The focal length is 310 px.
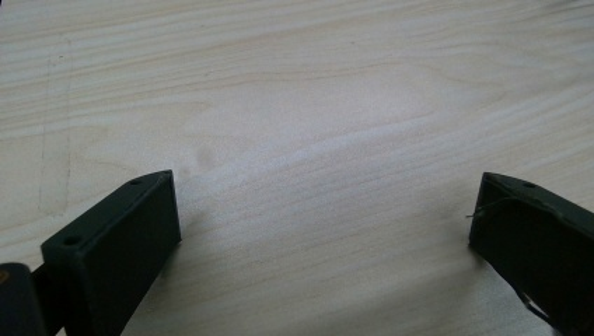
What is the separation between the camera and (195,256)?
99 millimetres

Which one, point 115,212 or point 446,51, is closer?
point 115,212

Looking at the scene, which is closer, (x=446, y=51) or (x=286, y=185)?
(x=286, y=185)

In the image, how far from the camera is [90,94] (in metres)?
0.13

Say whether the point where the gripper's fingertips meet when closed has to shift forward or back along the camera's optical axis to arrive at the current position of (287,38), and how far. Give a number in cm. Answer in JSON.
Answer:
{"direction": "forward", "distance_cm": 2.6}

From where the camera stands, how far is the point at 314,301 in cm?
9.3

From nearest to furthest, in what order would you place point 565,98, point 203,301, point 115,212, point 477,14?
point 115,212
point 203,301
point 565,98
point 477,14

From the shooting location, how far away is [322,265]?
0.10 m

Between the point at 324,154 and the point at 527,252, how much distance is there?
0.07m

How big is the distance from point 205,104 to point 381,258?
0.09m

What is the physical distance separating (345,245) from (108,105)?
0.357 ft

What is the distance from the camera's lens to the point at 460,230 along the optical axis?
0.10 meters

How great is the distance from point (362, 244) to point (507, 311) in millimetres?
47

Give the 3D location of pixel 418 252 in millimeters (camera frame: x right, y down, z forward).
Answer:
(39, 27, 99)

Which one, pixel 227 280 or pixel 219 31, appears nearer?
pixel 227 280

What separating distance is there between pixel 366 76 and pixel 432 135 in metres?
0.04

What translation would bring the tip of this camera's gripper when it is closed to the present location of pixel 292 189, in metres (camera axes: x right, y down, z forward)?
(-0.011, 0.000, -0.006)

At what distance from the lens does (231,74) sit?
0.13 m

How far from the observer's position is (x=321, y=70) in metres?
0.13

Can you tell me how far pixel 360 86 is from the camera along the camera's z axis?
12.7 cm

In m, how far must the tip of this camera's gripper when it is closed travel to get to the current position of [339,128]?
0.03

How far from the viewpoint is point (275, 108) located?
4.82 inches

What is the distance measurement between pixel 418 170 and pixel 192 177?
82 millimetres

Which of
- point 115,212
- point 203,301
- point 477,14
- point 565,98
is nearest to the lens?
point 115,212

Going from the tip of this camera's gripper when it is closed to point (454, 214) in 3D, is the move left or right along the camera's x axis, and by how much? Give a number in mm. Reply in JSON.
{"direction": "right", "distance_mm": 44}

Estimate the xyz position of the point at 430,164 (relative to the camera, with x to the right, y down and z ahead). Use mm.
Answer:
(49, -1, 111)

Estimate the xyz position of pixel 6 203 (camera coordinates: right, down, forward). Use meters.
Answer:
(-0.103, 0.012, 0.107)
